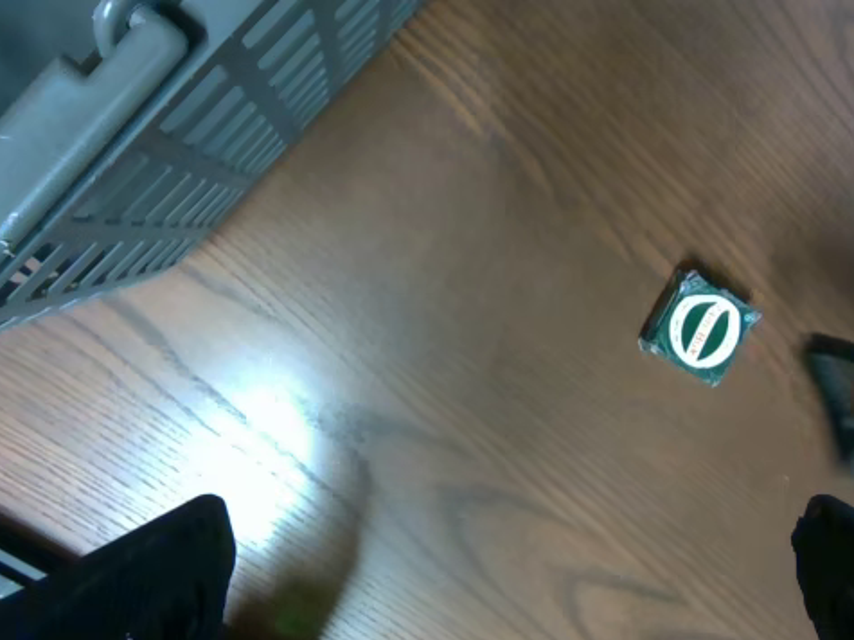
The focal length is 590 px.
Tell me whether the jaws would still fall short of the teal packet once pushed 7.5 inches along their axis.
yep

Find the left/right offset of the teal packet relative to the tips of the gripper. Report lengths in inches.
right 5.3

